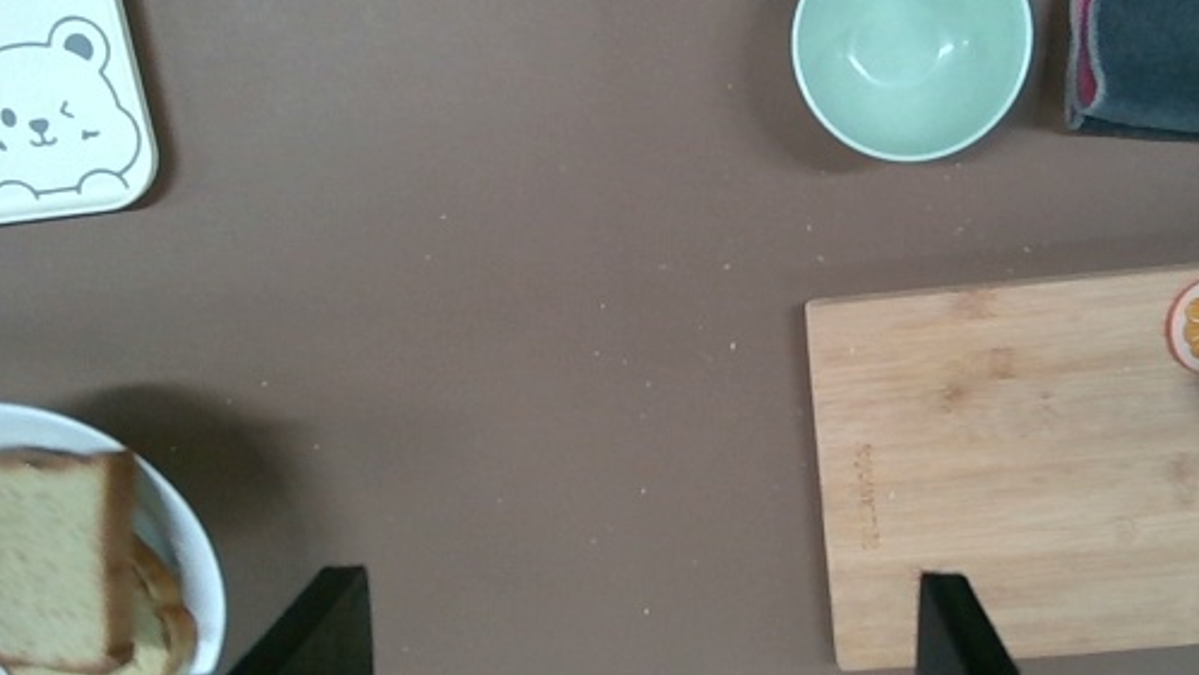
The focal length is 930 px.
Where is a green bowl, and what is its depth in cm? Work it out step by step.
Pixel: (914, 34)
Endpoints: (794, 38), (1032, 38)
Size in the image = 1032 - 794 = 238 px
Real size ≈ 11.8 cm
Depth = focal length × real size / size in the image = 930 × 11.8 / 238 = 46.1 cm
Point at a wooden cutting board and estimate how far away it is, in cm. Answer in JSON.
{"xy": [1015, 433], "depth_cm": 54.1}
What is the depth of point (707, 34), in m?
0.518
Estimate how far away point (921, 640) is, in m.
0.146
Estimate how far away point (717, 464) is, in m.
0.567
